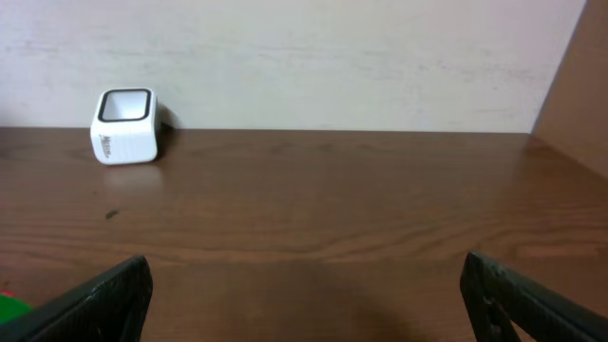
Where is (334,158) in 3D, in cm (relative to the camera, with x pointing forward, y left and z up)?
(51.8, -5.6, 1.9)

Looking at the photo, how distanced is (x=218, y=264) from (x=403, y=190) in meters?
0.27

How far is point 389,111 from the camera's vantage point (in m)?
0.61

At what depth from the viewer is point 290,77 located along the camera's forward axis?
565mm

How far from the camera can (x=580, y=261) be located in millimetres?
333

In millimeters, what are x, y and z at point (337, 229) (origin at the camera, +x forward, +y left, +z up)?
(363, -43, -70)

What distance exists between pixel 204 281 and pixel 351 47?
448mm

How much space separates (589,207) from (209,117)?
0.62 m

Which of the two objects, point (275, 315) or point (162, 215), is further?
point (162, 215)

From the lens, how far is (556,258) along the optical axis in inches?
13.23

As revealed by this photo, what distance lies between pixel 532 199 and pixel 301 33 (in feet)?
1.45

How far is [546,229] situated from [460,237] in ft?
0.40

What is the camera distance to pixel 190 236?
1.130ft

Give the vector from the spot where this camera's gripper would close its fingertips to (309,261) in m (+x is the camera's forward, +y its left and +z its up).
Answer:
(0.224, -0.008, -0.060)

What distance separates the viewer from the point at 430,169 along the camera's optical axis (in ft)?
1.64

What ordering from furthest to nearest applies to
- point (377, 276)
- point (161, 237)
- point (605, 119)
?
point (605, 119) → point (161, 237) → point (377, 276)

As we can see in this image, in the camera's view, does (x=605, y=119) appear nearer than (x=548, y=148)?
Yes

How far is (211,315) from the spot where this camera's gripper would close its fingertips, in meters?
0.20

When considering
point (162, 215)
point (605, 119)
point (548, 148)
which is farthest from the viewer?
point (548, 148)

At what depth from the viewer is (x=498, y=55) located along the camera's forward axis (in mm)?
566

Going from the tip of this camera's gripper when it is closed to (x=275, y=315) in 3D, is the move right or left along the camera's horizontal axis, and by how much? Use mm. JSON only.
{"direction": "left", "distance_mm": 22}

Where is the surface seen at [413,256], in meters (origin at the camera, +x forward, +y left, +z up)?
(0.329, -0.121, -0.094)

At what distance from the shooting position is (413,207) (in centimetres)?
40.6

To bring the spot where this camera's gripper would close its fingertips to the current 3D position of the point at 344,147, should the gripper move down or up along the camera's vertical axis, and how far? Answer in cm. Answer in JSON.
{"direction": "up", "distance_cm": 7.4}

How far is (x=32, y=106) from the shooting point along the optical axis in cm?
56.5

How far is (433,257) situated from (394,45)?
1.264 feet

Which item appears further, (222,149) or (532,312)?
(222,149)
